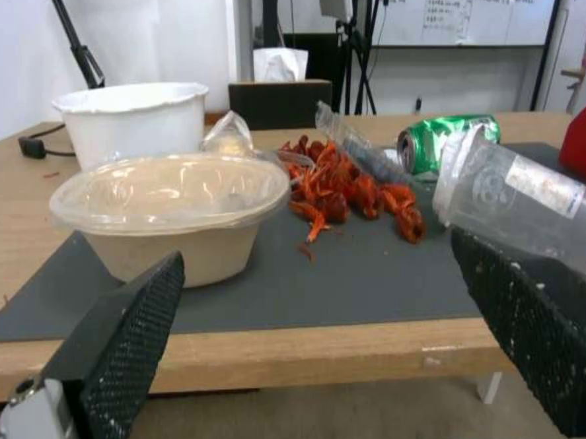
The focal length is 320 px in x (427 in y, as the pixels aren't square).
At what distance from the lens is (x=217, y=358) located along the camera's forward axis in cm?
23.5

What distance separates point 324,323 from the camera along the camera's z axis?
260mm

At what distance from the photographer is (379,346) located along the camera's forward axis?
242 mm

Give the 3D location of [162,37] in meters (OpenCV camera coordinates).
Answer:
(-0.301, -0.315, 0.736)

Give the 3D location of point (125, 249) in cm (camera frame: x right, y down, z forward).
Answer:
(-13.4, 1.8, 25.3)

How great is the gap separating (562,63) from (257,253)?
3317 millimetres

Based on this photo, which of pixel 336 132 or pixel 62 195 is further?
pixel 336 132

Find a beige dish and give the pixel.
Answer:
[170, 206]

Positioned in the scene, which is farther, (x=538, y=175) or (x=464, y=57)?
(x=464, y=57)

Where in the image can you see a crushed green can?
(446, 136)

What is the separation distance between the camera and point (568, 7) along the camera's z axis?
248.6 cm

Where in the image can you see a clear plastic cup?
(520, 200)

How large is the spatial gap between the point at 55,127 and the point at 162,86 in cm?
35.6

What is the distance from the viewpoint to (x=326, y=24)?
2551 millimetres

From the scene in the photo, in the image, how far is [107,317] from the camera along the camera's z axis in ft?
0.268

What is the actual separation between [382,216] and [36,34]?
841mm

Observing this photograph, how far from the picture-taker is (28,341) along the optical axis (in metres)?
0.249

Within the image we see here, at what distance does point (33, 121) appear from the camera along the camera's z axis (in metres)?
0.789

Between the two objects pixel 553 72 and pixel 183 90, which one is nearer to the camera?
pixel 183 90

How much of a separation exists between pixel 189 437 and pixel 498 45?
2932 millimetres
